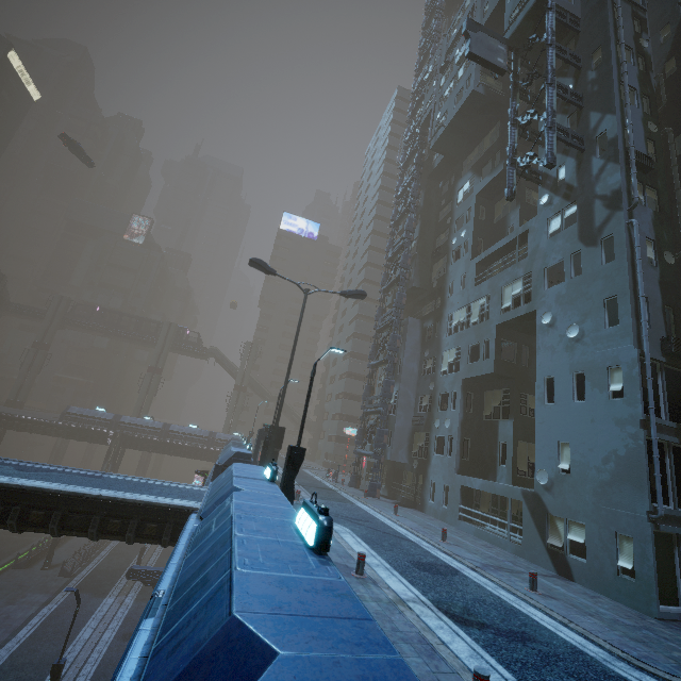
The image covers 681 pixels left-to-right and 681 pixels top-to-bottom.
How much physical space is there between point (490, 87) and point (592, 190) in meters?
14.6

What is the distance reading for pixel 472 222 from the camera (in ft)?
86.5

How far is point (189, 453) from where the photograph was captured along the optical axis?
150 feet

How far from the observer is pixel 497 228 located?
2572 cm

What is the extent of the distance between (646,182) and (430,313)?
15.8 meters

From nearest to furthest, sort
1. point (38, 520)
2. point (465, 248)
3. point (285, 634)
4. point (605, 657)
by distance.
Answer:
1. point (285, 634)
2. point (605, 657)
3. point (38, 520)
4. point (465, 248)

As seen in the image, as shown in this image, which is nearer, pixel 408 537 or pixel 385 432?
pixel 408 537

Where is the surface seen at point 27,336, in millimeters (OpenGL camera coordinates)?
(-61201, 727, -66500)

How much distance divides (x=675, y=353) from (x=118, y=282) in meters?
82.9

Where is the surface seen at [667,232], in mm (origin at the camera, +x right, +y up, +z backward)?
(14737, 4864, -15336)

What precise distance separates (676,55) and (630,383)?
22.4m

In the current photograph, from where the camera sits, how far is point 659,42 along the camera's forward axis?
2183 centimetres

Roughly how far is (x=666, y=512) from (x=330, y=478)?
25.8m

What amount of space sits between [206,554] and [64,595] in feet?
118

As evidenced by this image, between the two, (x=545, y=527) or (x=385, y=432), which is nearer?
(x=545, y=527)

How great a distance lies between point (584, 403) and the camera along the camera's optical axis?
14.2 metres

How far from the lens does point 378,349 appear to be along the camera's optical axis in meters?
33.2

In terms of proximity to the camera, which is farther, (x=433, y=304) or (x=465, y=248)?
(x=433, y=304)

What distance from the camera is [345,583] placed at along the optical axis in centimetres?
356

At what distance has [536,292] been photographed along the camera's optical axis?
1830 centimetres

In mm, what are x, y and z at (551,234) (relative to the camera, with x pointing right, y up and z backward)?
(11485, 5757, -18516)

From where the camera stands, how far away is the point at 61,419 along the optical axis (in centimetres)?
4188

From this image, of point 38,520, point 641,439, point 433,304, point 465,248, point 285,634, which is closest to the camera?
point 285,634
